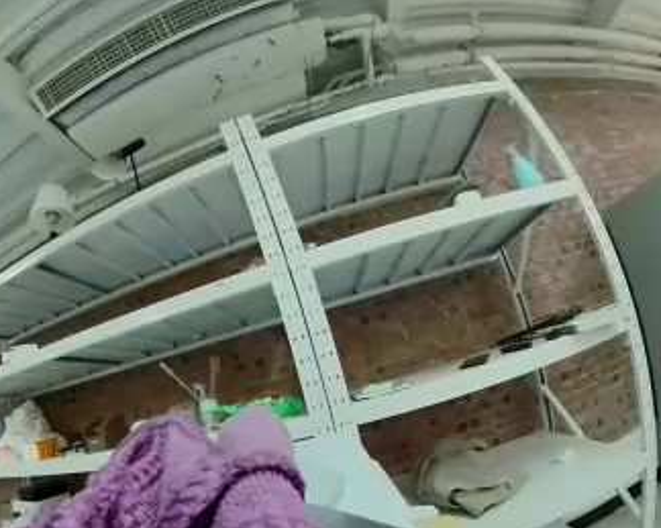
From the camera's point of view, is the spot at pixel (292, 90) or the spot at pixel (443, 376) farther away? I'd go with the spot at pixel (292, 90).
What's the z-distance of the spot at pixel (319, 427) from the camera? It's roughly 2.3 feet from the lens.
which one closer to camera, the spot at pixel (445, 337) or the spot at pixel (160, 245)? Should be the spot at pixel (160, 245).
Let me know the depth of the spot at pixel (133, 259). Somewhere near 4.2 feet.
Next, the distance between the spot at pixel (160, 245) and the spot at pixel (319, 427). approx 3.5 feet
